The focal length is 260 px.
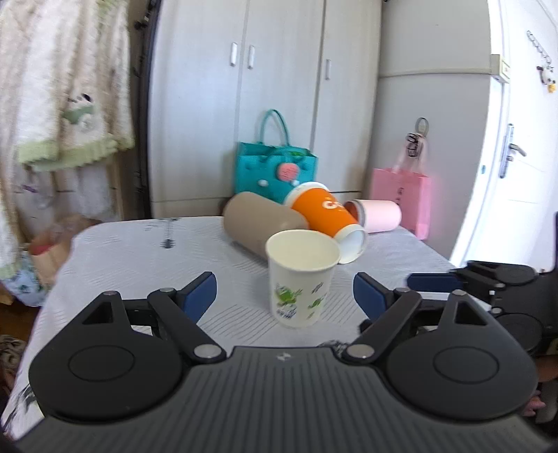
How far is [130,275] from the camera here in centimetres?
27.0

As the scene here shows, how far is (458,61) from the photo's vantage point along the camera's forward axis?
2.241ft

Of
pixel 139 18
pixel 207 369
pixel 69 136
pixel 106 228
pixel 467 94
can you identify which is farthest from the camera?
pixel 139 18

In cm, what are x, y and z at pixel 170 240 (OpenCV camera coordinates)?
(-16.2, 3.7, 35.8)

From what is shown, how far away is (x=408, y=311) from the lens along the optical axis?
0.08 metres

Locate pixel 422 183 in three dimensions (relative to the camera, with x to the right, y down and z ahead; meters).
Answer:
(0.529, -0.121, 0.875)

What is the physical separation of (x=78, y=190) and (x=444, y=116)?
141.8 cm

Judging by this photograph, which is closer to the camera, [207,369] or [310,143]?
[207,369]

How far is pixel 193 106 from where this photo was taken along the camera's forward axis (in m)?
0.88

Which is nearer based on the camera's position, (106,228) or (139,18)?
(106,228)

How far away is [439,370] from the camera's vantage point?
0.05 meters

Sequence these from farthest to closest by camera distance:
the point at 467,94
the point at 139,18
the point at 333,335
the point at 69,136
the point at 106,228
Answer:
the point at 139,18, the point at 467,94, the point at 69,136, the point at 106,228, the point at 333,335

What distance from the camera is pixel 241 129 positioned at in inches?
38.91

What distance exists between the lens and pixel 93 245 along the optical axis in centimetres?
30.5

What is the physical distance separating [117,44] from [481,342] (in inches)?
39.09

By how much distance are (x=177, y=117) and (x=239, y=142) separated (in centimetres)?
27.0

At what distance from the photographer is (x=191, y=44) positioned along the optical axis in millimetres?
765

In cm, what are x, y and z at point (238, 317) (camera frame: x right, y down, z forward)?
(-4.2, 10.1, 24.2)

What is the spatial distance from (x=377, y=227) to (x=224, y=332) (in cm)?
32.7

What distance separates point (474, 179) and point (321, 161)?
27.17 inches

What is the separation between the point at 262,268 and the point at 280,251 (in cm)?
10.5

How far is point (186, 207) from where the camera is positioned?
1.02m

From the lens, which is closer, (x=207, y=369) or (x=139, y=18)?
(x=207, y=369)
